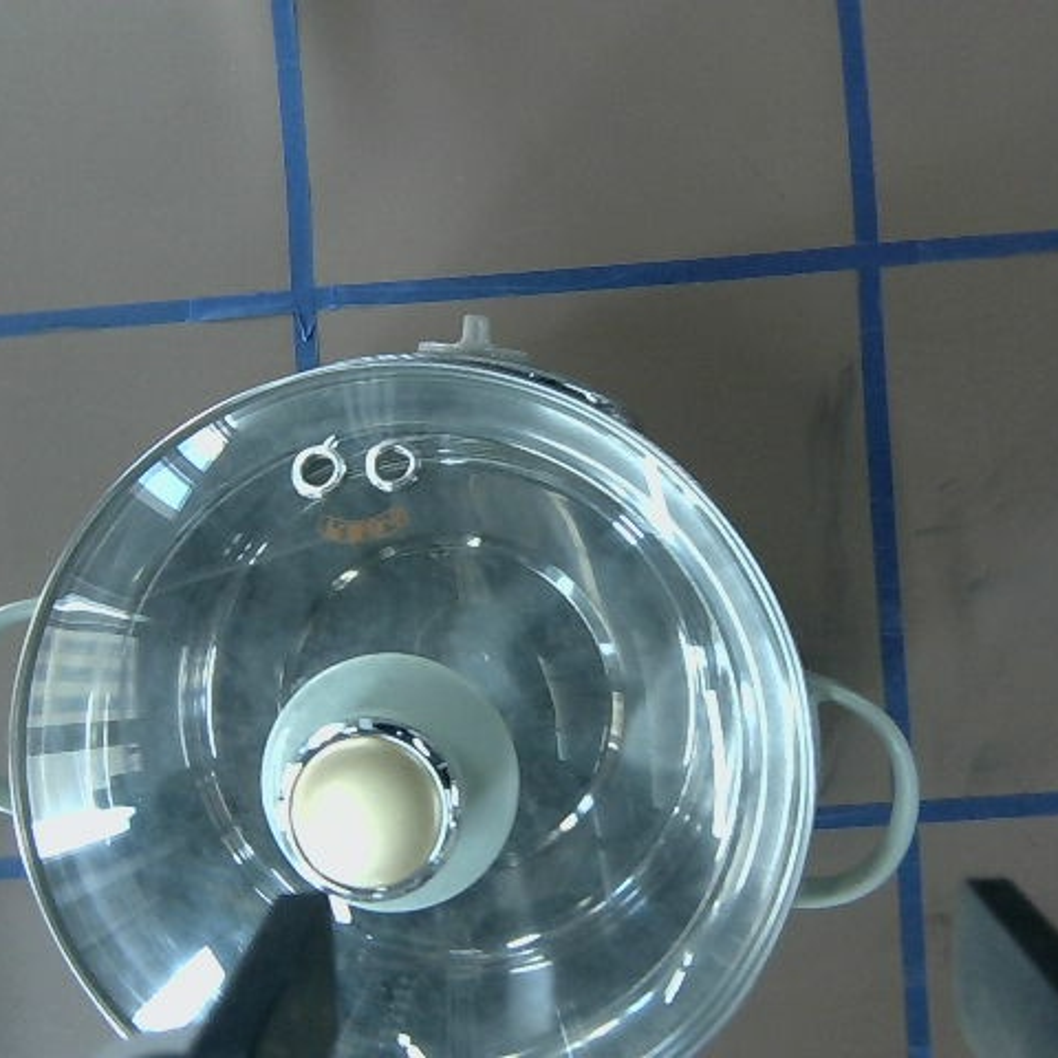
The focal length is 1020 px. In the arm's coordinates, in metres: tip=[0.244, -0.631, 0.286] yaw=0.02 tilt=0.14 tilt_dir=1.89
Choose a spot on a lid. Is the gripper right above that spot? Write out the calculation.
Lid: at (342, 682)
Where the gripper would land: (620, 707)
Offset right in the image ≈ -0.075 m
Offset up in the image ≈ 0.023 m
Image right, in the arm's axes = (cos(yaw), sin(yaw)) = (cos(0.02), sin(0.02)) = (1.000, 0.020)
Image up, in the arm's axes = (-sin(yaw), cos(yaw)) = (-0.020, 1.000)
Move = offset right · image right + offset up · image up = -0.075 · (1.000, 0.020) + 0.023 · (-0.020, 1.000) = (-0.075, 0.021) m
New position = tip + move = (0.244, -0.631) + (-0.075, 0.021) = (0.169, -0.610) m
Distance to move = √((-0.075)² + 0.021²) = 0.078 m
Lined up (within 0.02 m)? 0.078 ≥ 0.02, so no
